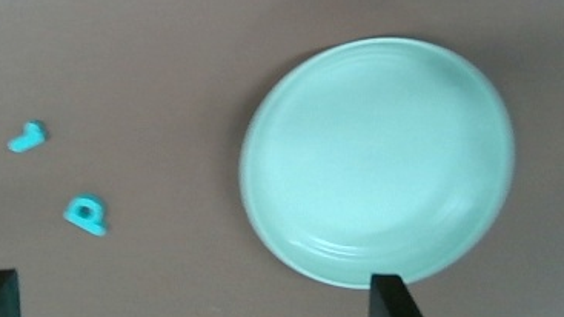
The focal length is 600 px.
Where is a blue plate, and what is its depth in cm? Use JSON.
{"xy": [380, 148], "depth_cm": 45.3}
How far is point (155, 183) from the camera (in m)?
0.458
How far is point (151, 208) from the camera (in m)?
0.463
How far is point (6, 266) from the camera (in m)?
0.471
